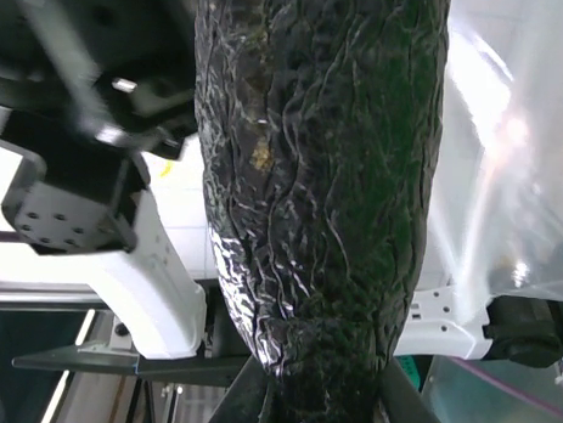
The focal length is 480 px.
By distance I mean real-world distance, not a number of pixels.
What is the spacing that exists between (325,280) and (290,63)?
0.030 meters

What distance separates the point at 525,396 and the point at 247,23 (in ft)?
2.305

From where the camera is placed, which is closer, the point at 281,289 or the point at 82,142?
the point at 281,289

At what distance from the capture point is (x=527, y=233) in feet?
2.053

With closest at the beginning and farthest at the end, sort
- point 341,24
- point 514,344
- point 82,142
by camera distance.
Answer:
point 341,24, point 82,142, point 514,344

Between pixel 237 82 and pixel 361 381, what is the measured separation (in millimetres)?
47

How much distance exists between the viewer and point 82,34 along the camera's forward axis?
0.457ft

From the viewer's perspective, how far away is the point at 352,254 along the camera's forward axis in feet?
0.222

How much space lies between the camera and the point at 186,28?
0.145 m

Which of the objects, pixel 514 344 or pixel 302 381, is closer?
pixel 302 381

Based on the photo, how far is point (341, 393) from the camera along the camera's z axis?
69 millimetres

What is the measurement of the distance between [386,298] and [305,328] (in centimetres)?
1.3

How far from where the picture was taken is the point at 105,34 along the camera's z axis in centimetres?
14.2

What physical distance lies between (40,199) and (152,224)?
85 millimetres

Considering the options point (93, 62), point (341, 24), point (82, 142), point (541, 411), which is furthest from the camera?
point (541, 411)

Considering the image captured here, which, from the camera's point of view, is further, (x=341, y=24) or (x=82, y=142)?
(x=82, y=142)

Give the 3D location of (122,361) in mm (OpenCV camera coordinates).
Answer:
(-141, 134, 440)

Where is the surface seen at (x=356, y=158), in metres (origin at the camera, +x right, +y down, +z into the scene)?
(0.010, -0.007, 0.065)

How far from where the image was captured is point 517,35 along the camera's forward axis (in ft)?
2.047

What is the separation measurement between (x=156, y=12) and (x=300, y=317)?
0.378ft

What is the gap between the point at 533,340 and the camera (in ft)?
1.399

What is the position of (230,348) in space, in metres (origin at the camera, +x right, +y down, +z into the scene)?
(-0.045, 0.123, 0.440)

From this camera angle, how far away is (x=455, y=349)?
441mm
